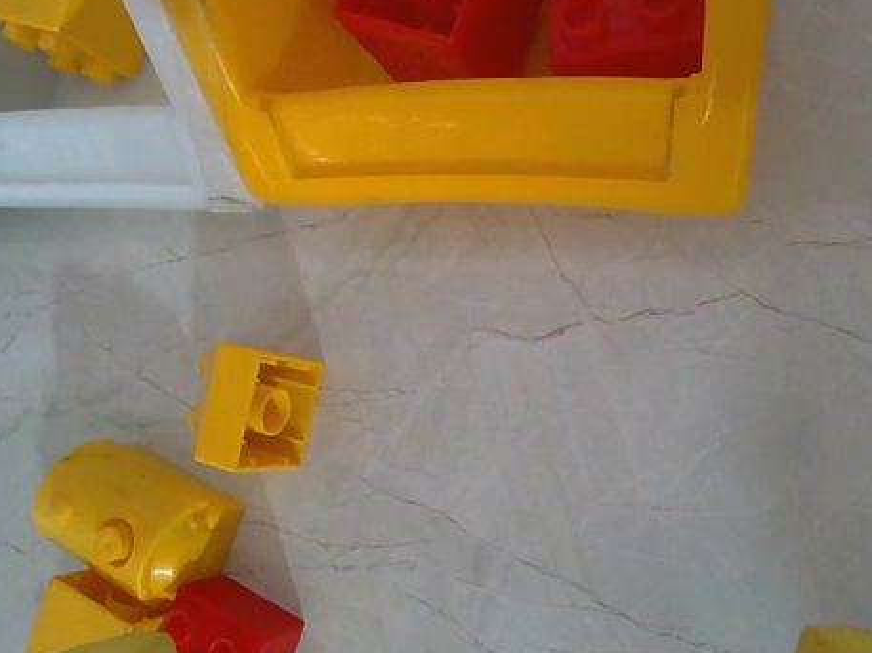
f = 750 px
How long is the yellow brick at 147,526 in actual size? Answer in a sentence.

I'd put the yellow brick at 147,526 at 55 mm.

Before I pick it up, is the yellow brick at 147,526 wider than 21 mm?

yes

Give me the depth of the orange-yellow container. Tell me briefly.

Around 172 mm.

